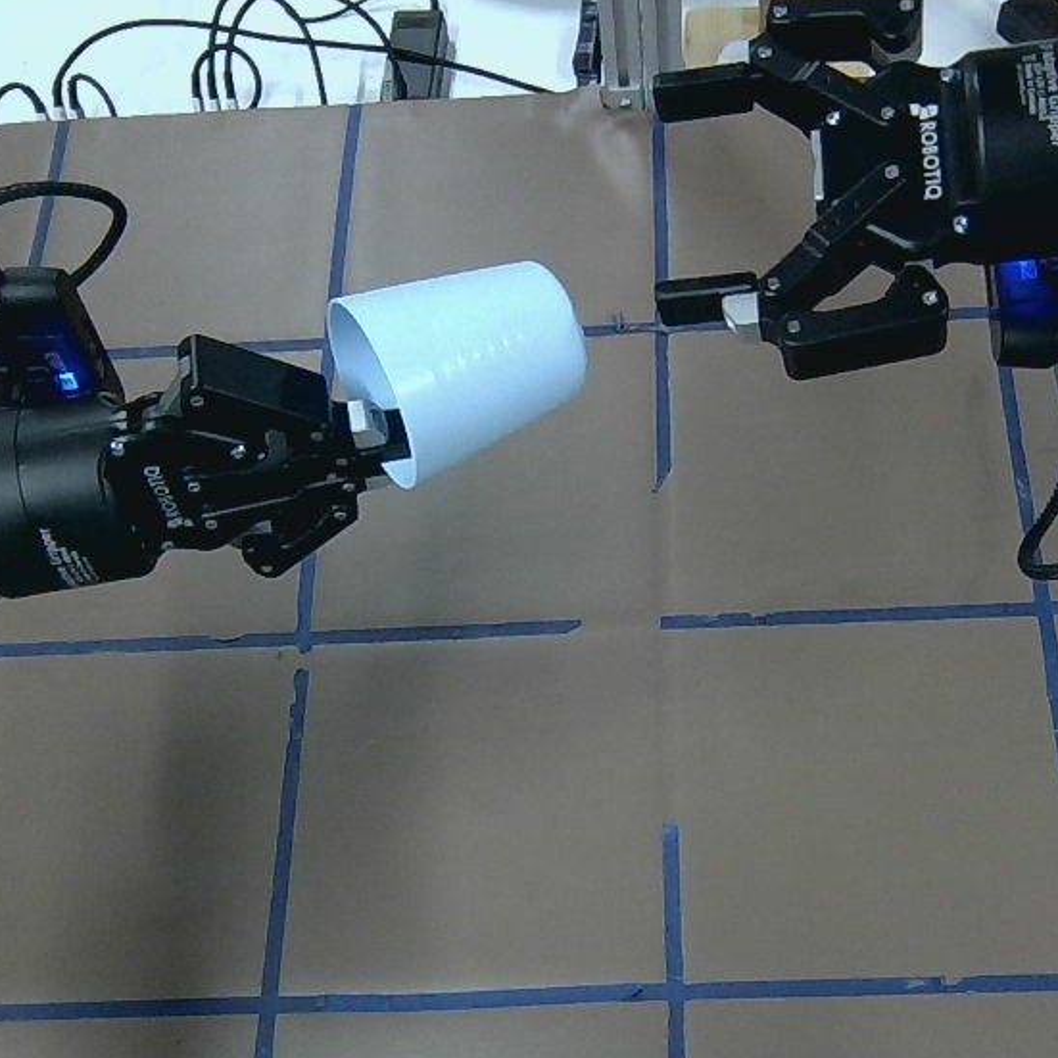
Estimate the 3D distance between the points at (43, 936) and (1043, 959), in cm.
60.1
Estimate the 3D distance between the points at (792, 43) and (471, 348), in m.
0.17
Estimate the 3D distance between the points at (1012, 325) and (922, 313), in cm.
9.5
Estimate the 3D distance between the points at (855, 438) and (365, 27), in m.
0.64
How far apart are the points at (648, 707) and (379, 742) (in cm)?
17.4
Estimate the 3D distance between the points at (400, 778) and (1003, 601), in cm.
40.6
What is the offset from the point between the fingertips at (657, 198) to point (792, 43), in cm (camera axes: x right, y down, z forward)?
5.2, -6.3, 0.7
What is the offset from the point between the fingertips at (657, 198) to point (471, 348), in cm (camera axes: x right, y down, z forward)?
-7.0, 5.9, -1.0
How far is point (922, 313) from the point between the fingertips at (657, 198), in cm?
11.7
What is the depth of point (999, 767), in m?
0.83
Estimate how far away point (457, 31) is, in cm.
122.5
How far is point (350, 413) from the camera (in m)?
0.54
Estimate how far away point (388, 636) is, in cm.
89.4
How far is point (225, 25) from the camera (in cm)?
118.5
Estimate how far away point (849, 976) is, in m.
0.78
